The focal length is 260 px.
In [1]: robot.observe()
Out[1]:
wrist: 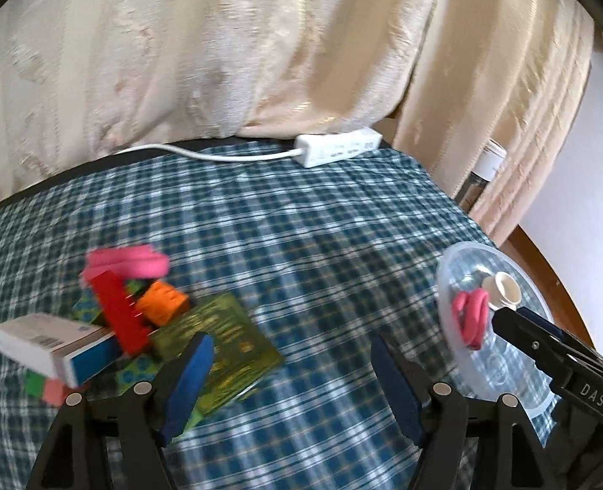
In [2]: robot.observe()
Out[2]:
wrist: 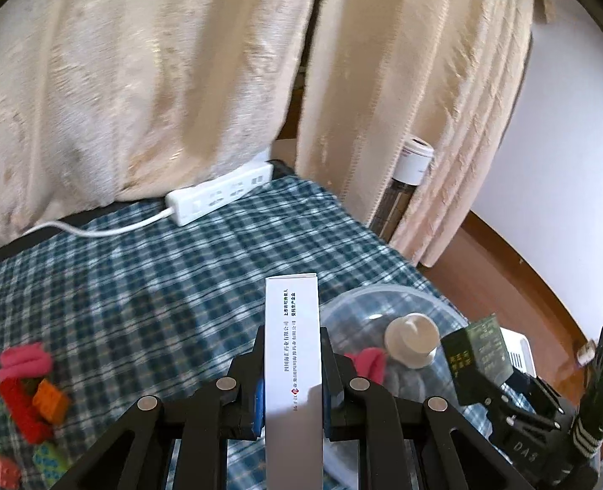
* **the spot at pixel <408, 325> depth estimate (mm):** 253
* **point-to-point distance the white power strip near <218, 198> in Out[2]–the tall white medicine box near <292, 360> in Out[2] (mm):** 325
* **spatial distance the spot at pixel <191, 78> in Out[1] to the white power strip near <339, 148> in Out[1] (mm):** 245
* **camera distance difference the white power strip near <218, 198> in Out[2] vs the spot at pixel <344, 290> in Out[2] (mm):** 70
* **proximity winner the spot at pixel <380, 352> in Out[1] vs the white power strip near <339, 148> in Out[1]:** spot at pixel <380, 352> in Out[1]
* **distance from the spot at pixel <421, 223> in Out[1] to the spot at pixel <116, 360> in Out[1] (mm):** 381
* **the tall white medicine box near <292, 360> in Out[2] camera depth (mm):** 90
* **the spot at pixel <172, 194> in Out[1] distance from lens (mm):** 286
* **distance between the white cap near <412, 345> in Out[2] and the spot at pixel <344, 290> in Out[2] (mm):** 103
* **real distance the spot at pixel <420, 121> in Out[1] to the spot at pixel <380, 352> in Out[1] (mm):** 589
